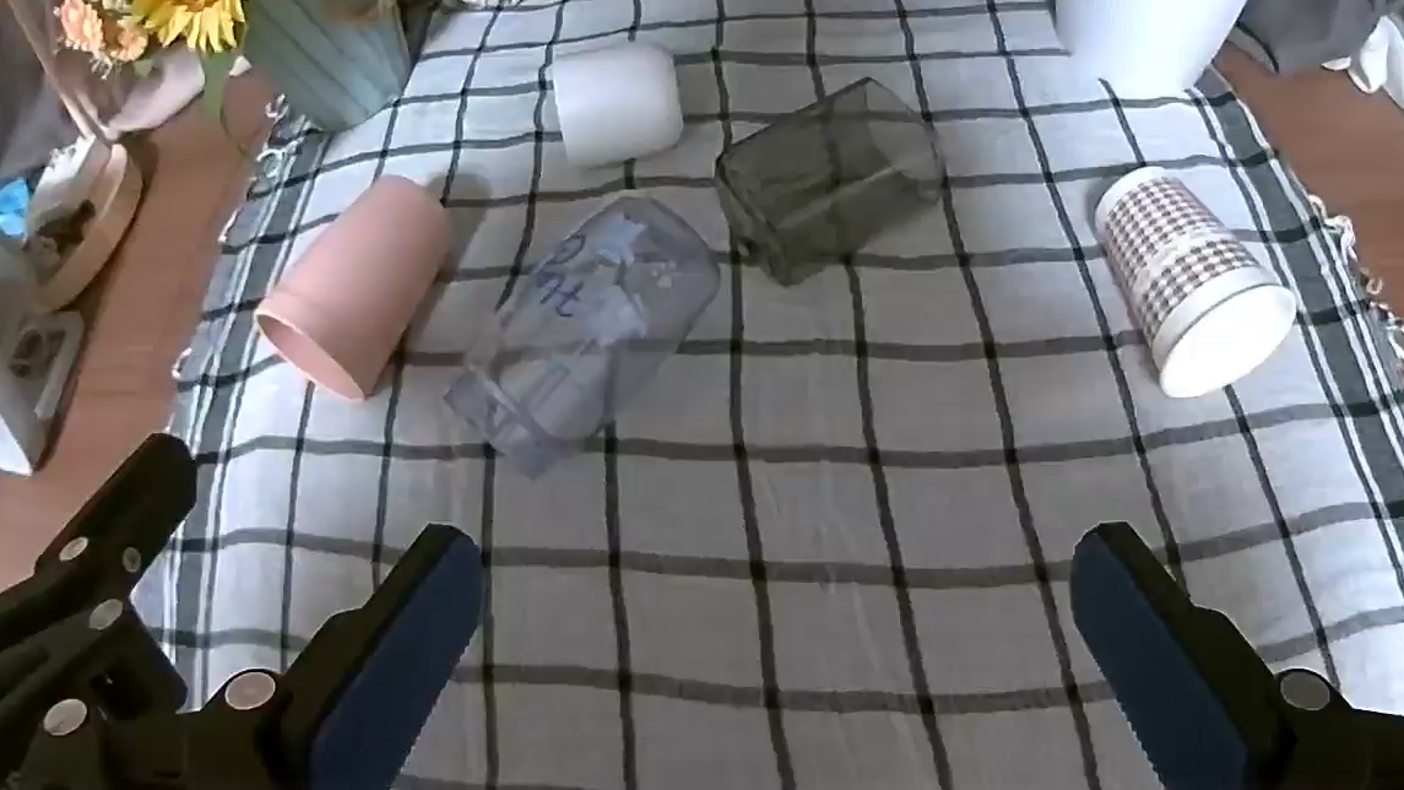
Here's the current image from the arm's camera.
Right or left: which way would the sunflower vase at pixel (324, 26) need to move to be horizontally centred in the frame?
Right.
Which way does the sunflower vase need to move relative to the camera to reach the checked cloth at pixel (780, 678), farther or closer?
Closer.
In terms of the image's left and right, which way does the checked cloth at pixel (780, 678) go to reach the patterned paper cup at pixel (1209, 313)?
Right.
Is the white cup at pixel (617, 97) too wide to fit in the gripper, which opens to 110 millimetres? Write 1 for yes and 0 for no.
0
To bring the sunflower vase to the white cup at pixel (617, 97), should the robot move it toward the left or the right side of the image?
Right.
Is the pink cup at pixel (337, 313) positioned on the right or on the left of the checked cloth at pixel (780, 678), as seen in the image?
Left.
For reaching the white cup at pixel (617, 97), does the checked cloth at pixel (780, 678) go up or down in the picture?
Up.
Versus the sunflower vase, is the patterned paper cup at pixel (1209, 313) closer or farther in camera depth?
Closer.
